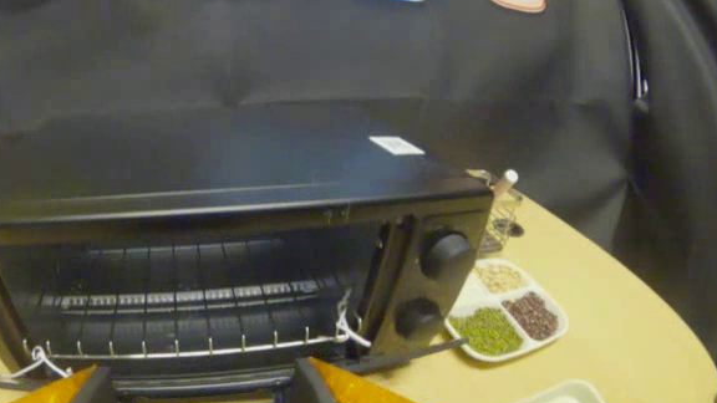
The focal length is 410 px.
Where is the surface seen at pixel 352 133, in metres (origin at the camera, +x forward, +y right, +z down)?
(0.343, -0.003, -0.065)

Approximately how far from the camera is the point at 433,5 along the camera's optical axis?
0.58 metres

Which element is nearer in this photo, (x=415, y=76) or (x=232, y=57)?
(x=232, y=57)

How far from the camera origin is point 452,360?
1.213ft

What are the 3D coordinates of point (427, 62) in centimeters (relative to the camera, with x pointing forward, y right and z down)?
(60.9, 12.8, -24.4)

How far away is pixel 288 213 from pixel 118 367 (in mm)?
201

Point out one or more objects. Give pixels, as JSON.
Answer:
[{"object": "table", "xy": [625, 340]}, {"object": "rack", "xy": [191, 320]}, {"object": "oven", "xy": [214, 264]}]

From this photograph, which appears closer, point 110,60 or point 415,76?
point 110,60

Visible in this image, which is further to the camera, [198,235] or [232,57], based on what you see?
[232,57]

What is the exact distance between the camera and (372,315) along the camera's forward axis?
0.29 metres

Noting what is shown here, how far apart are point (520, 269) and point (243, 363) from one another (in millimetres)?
397

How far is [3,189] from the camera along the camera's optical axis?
0.17m

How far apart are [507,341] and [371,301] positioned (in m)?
0.21

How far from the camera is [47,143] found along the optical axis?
25.9 centimetres

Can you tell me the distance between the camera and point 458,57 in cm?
63.4

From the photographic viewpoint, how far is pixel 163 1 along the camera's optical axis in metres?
0.40

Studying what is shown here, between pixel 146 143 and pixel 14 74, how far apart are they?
0.947 ft

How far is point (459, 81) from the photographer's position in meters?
0.65
